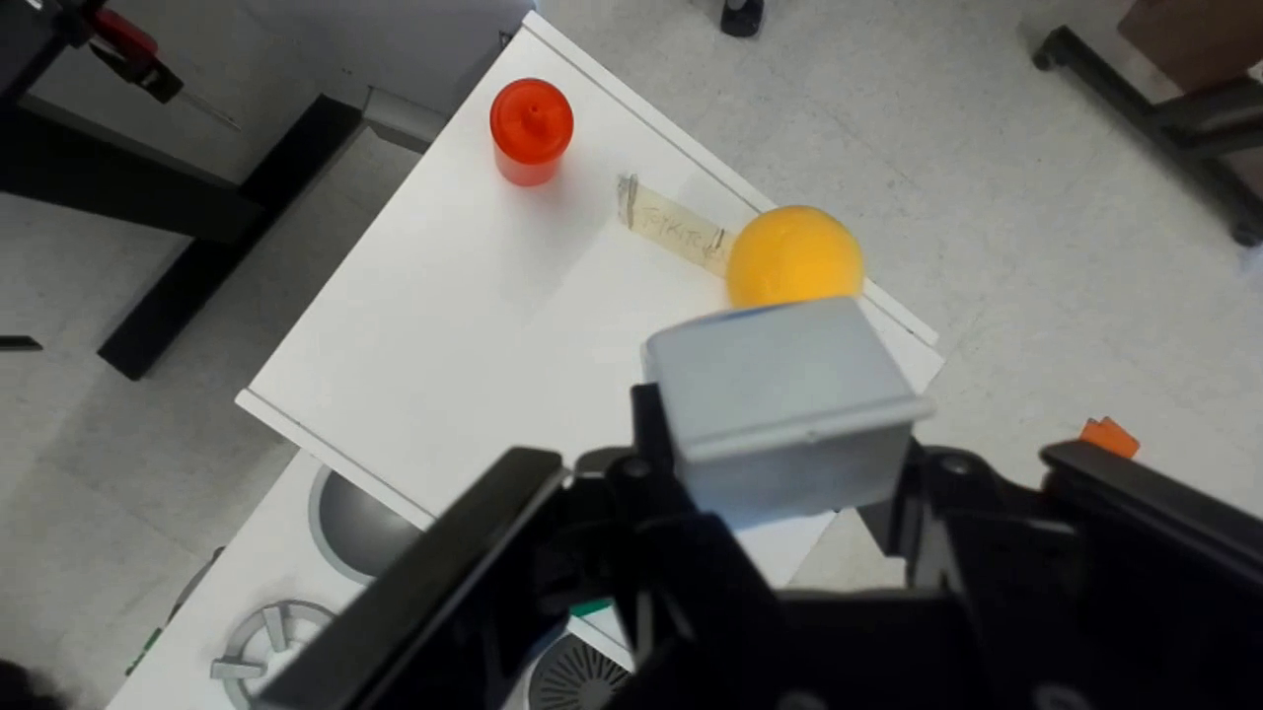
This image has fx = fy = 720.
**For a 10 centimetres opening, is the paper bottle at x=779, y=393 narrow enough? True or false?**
True

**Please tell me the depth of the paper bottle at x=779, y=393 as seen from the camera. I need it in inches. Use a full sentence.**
From where the picture was taken, the paper bottle at x=779, y=393 is about 5.4 inches away.

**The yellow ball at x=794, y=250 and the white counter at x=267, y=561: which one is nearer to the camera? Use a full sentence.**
In this photo, of the yellow ball at x=794, y=250 and the white counter at x=267, y=561, the one closer to the camera is the yellow ball.

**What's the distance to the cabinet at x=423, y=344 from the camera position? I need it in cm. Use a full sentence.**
The camera sees the cabinet at x=423, y=344 at a depth of 38.3 centimetres.

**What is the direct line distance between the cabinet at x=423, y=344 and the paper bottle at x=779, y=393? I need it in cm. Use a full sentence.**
The real-world distance between the cabinet at x=423, y=344 and the paper bottle at x=779, y=393 is approximately 28.2 centimetres.

